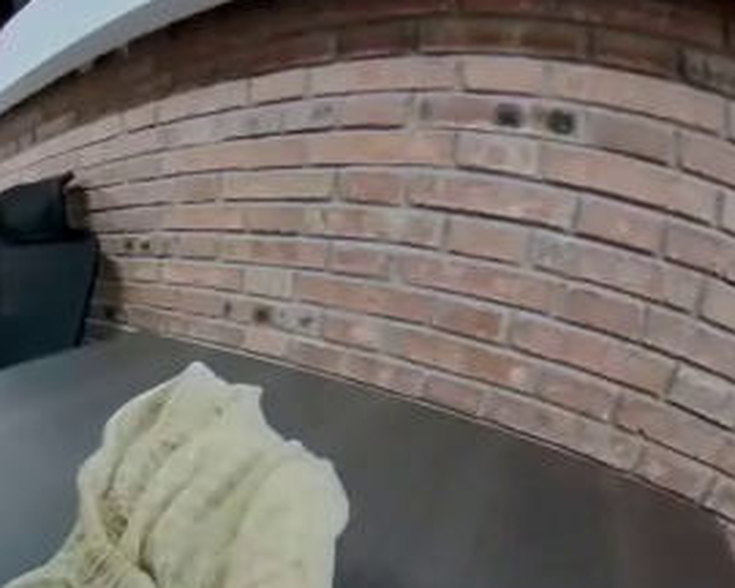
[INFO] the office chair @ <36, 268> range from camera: 0.86 m
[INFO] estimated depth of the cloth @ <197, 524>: 0.08 m
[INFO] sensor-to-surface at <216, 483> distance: 0.09 m
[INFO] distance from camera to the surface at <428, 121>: 0.66 m
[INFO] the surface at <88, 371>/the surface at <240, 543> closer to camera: the surface at <240, 543>
